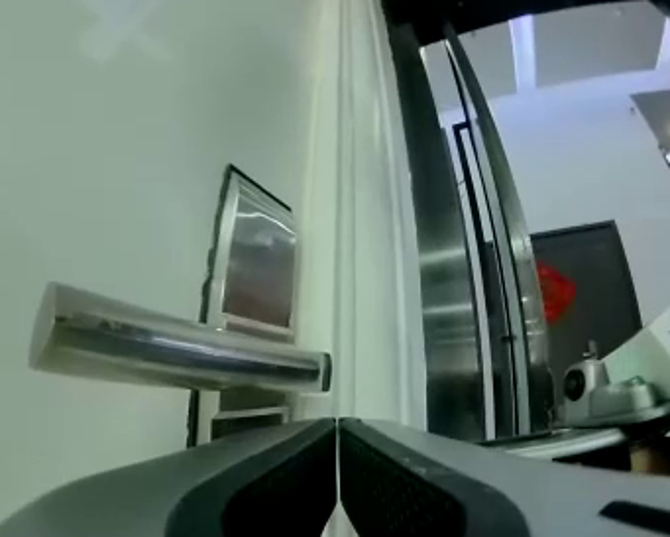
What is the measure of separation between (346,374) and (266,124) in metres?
0.214

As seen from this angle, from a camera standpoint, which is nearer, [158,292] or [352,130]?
[158,292]

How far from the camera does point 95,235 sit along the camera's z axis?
4.39 inches

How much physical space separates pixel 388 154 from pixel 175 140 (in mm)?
265

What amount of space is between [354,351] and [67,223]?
0.665ft

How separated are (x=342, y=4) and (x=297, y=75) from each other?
27.6 centimetres

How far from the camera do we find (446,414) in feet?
1.392

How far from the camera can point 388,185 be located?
13.30 inches

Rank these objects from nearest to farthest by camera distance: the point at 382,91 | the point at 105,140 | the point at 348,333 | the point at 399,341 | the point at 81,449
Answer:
the point at 81,449, the point at 105,140, the point at 348,333, the point at 399,341, the point at 382,91

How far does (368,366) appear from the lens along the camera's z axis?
0.239 metres

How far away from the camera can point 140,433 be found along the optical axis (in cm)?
11.1

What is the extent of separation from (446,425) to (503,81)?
345.2 cm

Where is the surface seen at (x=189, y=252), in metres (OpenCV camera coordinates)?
(-0.081, -0.009, 0.156)

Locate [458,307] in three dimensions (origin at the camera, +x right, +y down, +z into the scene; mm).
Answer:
(210, 66, 480)

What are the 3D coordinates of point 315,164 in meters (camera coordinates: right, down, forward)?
(-0.019, -0.101, 0.277)

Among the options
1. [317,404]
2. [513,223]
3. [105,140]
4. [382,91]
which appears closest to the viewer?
[105,140]

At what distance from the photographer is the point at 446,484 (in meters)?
0.060

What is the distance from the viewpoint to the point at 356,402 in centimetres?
21.8

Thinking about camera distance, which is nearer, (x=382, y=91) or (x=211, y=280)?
(x=211, y=280)

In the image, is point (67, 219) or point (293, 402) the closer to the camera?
point (67, 219)

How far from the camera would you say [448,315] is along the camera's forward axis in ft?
1.565

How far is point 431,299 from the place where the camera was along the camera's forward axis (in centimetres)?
49.0

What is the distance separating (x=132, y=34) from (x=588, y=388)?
0.335 metres
